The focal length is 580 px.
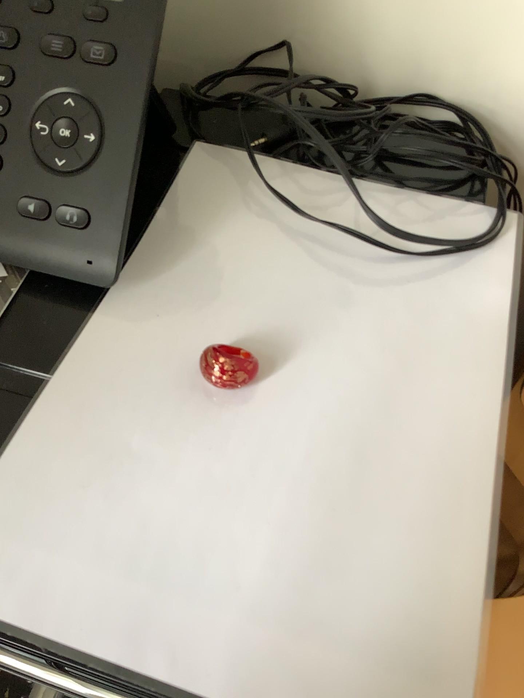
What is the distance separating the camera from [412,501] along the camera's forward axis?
9.8 inches

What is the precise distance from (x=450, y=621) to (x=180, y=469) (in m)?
0.12

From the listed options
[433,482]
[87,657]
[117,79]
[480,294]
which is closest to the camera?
[87,657]

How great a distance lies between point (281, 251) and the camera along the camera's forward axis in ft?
1.11

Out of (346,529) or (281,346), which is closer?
(346,529)

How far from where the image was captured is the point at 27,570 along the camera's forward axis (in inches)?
9.3

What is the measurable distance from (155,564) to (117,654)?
34 millimetres

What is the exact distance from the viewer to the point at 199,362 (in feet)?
0.95

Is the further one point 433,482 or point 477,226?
point 477,226

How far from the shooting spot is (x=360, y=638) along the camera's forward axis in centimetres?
22

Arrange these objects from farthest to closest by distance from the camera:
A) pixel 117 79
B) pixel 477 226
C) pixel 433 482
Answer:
1. pixel 477 226
2. pixel 117 79
3. pixel 433 482

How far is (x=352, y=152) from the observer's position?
378 millimetres

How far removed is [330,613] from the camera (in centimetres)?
22

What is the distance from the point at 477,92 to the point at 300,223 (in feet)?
0.55

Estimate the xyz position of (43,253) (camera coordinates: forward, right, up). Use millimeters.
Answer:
(310, -116, 47)

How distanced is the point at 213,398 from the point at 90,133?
15 centimetres

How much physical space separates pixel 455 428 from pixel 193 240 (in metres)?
0.18

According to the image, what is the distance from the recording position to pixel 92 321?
308mm

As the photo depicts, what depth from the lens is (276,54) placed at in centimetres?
44

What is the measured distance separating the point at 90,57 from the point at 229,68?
20 centimetres

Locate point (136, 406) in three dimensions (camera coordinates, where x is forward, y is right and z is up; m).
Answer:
(0.28, -0.06, -0.03)

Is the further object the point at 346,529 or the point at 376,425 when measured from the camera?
the point at 376,425

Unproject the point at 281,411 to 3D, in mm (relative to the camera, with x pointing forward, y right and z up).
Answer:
(274, 10, -33)
